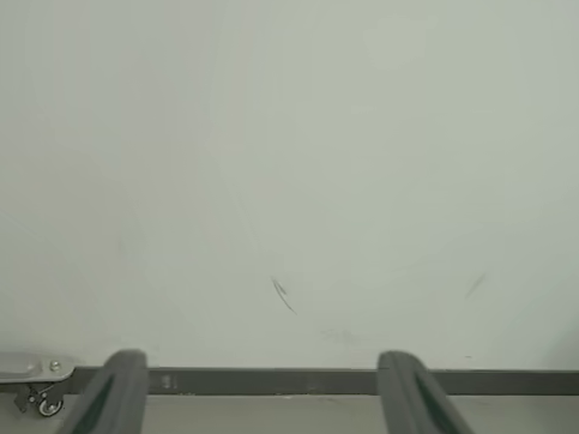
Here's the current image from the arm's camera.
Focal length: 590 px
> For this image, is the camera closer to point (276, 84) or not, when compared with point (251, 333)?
Yes
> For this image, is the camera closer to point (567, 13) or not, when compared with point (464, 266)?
Yes
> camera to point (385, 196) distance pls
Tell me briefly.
Its depth is about 0.741 m.
